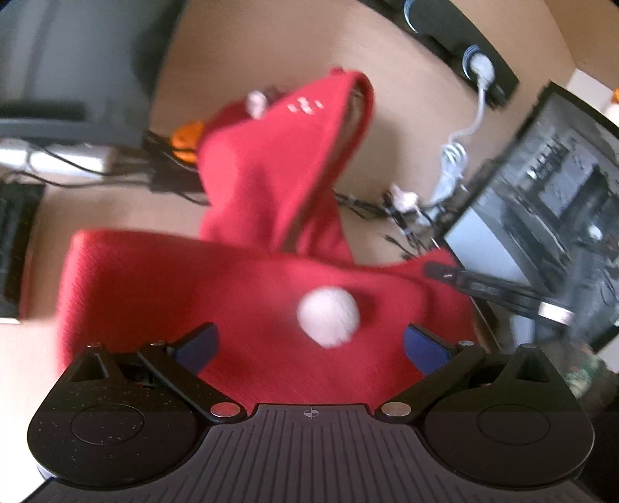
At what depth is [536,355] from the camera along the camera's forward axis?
2.71 inches

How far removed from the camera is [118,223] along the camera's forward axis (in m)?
0.271

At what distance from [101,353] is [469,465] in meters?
0.106

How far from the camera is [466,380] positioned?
71 millimetres

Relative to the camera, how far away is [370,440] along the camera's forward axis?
4.9cm

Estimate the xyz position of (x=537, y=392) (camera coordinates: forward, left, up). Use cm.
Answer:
(5.1, -6.0, -3.8)

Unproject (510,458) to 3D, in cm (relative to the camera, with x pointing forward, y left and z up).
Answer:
(3.5, -3.9, -4.1)

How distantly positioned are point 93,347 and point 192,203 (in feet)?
0.868

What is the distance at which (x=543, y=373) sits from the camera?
0.061 m

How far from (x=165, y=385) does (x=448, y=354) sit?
0.312 feet

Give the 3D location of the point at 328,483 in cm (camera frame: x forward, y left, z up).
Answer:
(3.8, -0.3, -4.0)

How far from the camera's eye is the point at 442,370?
0.244 ft

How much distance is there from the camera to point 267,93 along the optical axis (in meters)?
0.316

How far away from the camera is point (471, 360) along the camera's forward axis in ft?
0.254

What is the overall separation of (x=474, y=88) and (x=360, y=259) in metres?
0.359

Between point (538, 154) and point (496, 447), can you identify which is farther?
point (538, 154)

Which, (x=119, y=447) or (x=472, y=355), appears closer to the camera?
(x=119, y=447)

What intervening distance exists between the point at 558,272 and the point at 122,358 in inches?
21.43

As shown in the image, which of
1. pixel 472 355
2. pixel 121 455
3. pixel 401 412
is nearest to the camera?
pixel 121 455

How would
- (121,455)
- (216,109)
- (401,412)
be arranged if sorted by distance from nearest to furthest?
(121,455) → (401,412) → (216,109)

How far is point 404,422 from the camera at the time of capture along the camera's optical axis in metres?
0.054

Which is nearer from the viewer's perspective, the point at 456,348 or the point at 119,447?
the point at 119,447

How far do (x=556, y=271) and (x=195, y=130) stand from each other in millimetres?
572
